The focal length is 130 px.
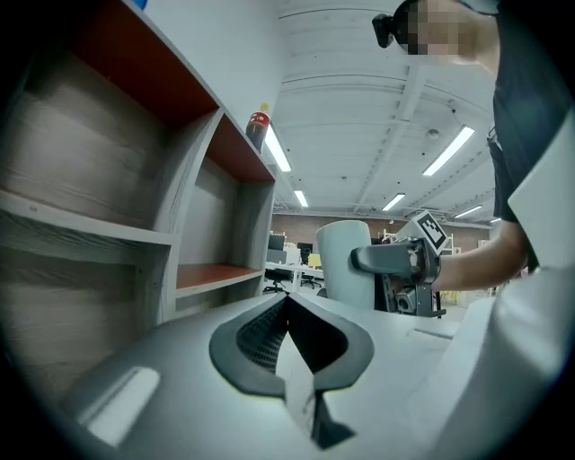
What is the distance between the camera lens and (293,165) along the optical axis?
292.5 cm

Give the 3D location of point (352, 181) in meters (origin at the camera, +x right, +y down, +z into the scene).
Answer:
(1.638, -1.167, 3.114)

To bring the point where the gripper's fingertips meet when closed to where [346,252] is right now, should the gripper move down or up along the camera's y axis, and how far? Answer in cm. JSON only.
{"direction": "up", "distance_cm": 2.4}

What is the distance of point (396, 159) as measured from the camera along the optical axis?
80.74 inches

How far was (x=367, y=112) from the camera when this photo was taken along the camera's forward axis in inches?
53.67

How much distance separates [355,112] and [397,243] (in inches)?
87.11

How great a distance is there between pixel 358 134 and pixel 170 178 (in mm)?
2534

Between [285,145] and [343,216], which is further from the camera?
[343,216]

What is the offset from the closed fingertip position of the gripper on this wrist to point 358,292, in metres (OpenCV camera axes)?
(0.075, 0.023, 0.031)

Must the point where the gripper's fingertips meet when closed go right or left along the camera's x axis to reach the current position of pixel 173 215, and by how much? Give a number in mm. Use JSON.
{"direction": "left", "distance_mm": 143}

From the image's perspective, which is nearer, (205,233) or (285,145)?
(205,233)

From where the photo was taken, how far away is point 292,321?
9.5cm

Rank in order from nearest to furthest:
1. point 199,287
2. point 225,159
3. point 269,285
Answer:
point 199,287, point 225,159, point 269,285

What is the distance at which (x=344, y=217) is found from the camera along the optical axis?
14.991 feet

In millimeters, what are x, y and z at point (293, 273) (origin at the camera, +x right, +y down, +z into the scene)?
(124, 940, 2675)

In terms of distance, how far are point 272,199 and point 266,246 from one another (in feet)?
0.45

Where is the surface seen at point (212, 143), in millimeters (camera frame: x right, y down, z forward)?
(-161, -182, 244)

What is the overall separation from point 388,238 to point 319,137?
240.0 centimetres

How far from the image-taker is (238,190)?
0.42 meters

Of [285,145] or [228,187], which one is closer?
[228,187]

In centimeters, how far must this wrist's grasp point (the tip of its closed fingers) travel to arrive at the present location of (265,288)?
318.4

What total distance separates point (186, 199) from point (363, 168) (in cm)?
326.2

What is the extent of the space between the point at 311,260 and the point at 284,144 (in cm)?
216.4

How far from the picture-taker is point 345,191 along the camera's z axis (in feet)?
12.22

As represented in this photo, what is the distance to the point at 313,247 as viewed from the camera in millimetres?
4616

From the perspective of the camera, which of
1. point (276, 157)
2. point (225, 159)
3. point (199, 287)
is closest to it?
point (199, 287)

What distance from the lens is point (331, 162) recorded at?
260.1 centimetres
